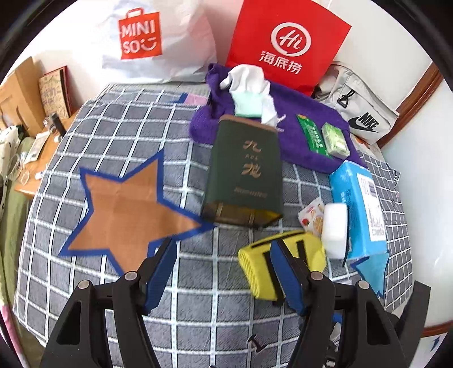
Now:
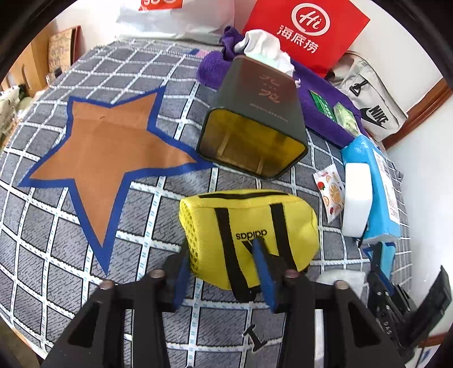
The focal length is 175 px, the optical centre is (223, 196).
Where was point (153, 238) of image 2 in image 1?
[178, 287]
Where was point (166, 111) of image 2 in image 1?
[169, 179]
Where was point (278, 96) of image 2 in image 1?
[259, 166]
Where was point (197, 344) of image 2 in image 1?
[216, 350]
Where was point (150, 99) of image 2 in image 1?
[153, 168]
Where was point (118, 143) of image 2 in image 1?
[137, 217]
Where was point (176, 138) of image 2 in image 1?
[182, 206]
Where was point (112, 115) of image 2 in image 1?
[125, 189]
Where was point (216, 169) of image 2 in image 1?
[216, 229]
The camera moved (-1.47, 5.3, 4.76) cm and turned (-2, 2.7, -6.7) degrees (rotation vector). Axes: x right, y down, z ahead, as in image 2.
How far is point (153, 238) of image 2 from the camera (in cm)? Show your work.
Same point in image 1: (178, 287)
Lens distortion: too large to triangulate
Depth ~ 11.5 cm
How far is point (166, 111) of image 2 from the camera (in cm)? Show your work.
Same point in image 1: (169, 179)
Lens distortion: too large to triangulate
Depth ~ 16.0 cm
